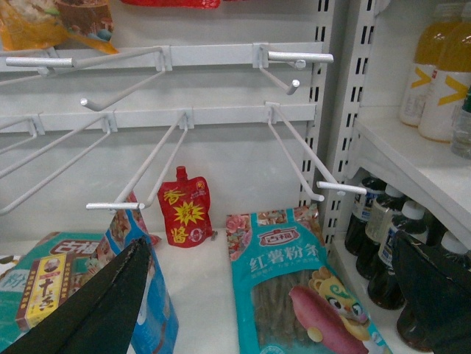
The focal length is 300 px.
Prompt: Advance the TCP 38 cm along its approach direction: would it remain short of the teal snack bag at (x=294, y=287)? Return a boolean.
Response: False

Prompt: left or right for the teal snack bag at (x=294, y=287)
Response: I'd say right.

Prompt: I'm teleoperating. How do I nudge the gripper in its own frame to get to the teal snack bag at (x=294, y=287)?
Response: It's 7.4 cm right, 29.7 cm down and 23.4 cm forward in the gripper's frame.

